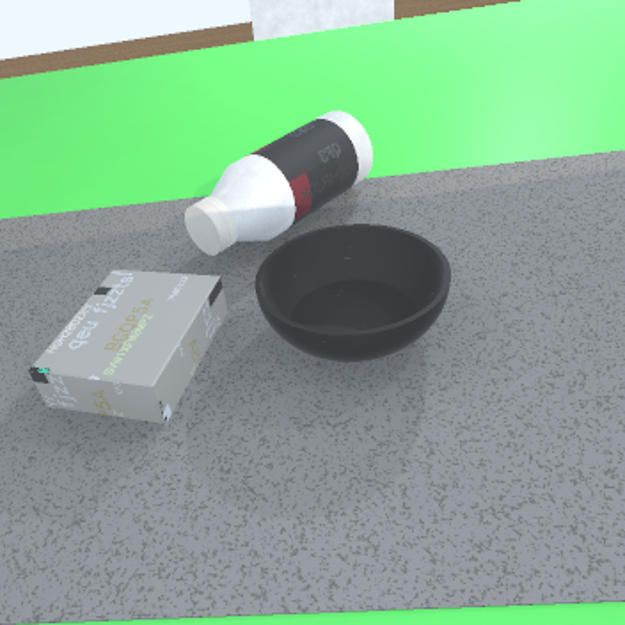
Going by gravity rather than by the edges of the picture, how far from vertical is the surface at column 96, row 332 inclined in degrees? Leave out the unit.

90

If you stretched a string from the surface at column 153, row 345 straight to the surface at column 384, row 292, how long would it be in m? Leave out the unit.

0.12

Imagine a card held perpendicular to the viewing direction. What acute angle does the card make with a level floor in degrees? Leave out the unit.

52

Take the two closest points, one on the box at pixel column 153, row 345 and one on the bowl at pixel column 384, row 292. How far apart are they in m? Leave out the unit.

0.02

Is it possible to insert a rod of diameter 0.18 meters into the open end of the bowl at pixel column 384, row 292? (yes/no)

no

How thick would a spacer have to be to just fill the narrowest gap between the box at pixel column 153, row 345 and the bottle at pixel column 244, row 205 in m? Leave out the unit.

0.03

